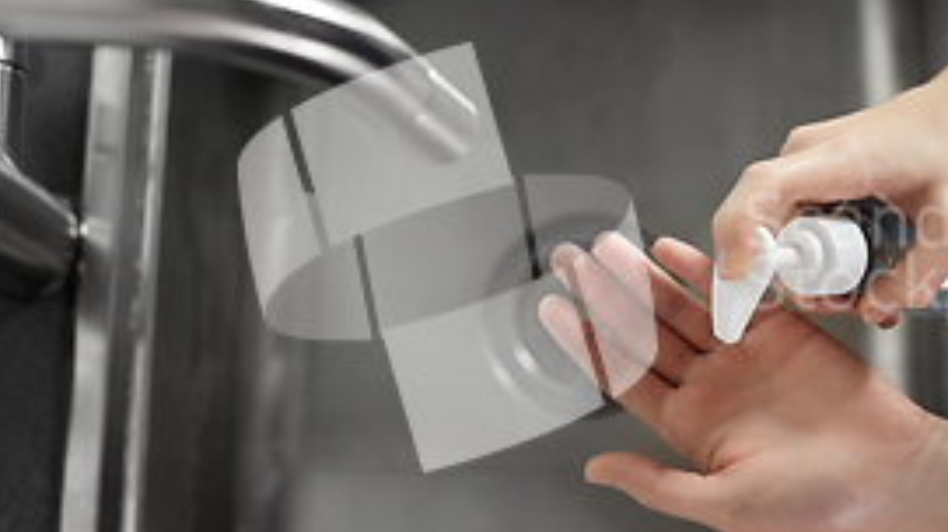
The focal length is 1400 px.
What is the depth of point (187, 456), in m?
0.599
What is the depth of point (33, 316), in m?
0.565
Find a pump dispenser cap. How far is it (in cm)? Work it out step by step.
Position in the image: (795, 267)
Edges: (715, 313), (862, 232)
Size in the image = sqrt((862 - 715)^2 + (313 - 232)^2) = 168 px
Physical size: about 5.6 cm
Depth = focal length * physical size / size in the image = 1400 * 5.6 / 168 = 46.7 cm
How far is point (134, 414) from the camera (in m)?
0.562
